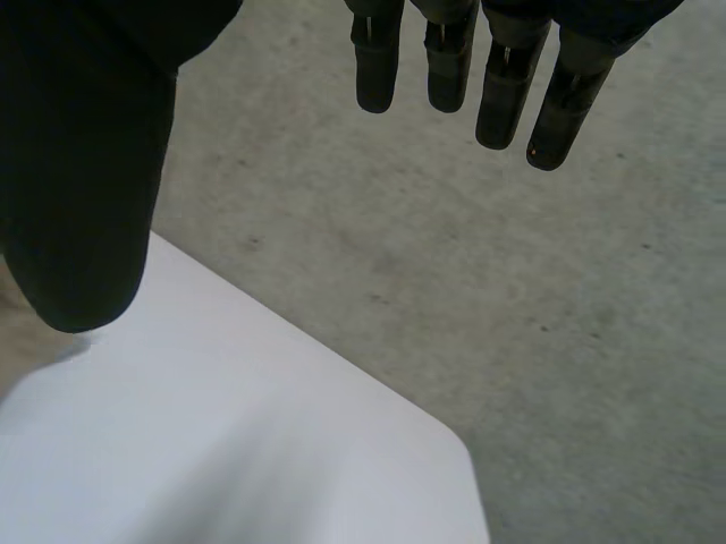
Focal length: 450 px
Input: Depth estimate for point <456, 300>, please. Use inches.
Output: 26
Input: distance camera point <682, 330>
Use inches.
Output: 25
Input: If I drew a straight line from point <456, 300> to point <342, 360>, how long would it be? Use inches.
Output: 8
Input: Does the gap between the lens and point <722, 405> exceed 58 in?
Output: no
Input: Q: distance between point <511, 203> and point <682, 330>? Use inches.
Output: 12
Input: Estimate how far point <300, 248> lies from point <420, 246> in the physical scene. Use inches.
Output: 7
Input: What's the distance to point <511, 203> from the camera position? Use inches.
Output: 25
